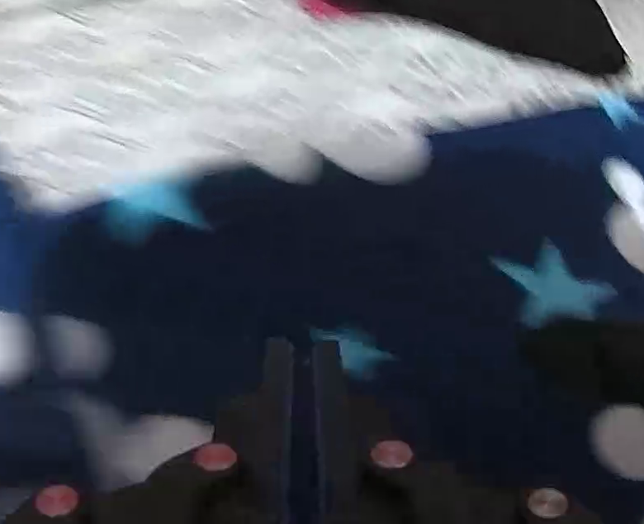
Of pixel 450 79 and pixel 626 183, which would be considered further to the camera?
pixel 450 79

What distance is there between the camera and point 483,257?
0.192 metres

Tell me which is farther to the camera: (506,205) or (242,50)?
(242,50)

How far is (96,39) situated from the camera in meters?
0.323

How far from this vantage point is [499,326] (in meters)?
0.175

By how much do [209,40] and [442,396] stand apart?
294mm

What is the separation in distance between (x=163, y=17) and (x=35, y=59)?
104mm

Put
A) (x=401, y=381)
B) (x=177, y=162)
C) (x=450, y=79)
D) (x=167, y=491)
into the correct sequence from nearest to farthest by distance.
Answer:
(x=167, y=491) < (x=401, y=381) < (x=177, y=162) < (x=450, y=79)

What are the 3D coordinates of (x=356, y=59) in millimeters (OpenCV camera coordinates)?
(25, -141, 334)

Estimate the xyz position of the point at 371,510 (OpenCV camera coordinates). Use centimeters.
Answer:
(0.8, 4.0, 7.6)

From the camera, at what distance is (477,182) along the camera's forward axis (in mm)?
215

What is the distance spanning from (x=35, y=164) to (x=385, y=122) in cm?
21.2

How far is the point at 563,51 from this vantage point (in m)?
0.348

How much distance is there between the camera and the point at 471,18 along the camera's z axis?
0.356 meters

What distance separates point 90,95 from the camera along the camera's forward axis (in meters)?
0.294

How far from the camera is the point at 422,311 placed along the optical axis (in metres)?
0.177

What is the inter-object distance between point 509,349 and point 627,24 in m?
0.482

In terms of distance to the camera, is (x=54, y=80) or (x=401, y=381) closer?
(x=401, y=381)

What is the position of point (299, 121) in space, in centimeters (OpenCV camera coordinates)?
(-1.4, -8.5, 30.1)

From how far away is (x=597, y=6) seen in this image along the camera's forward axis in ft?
1.268

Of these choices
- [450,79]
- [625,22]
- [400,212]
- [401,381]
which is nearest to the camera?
[401,381]

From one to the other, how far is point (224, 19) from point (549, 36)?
258mm

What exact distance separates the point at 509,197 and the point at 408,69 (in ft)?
0.527
